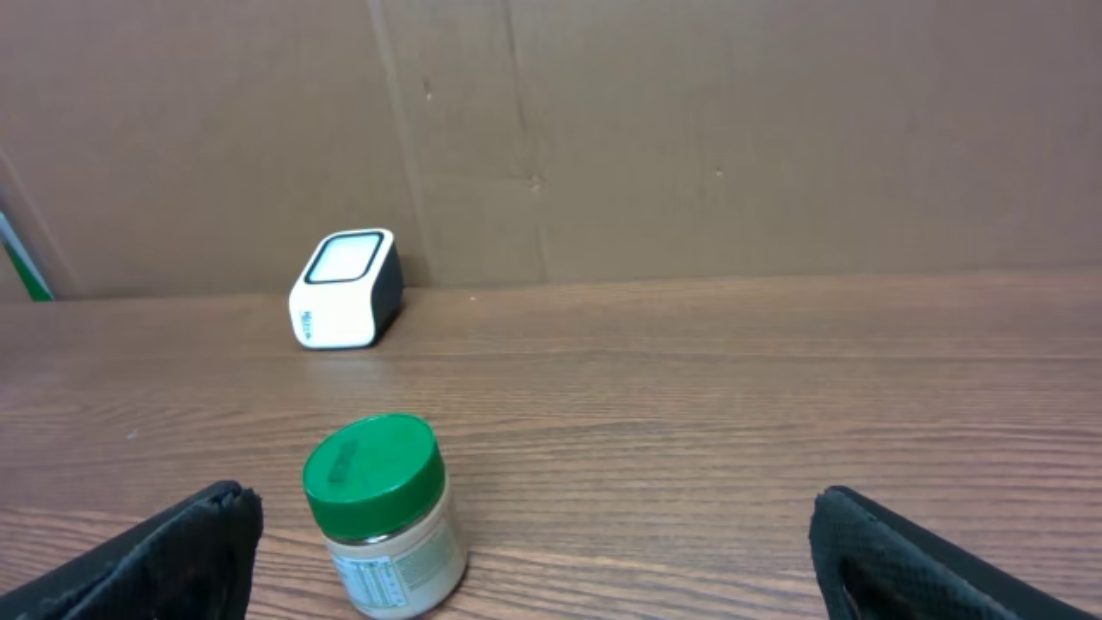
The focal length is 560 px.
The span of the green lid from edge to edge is 6.1 centimeters.
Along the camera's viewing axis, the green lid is 26.3 centimeters out.
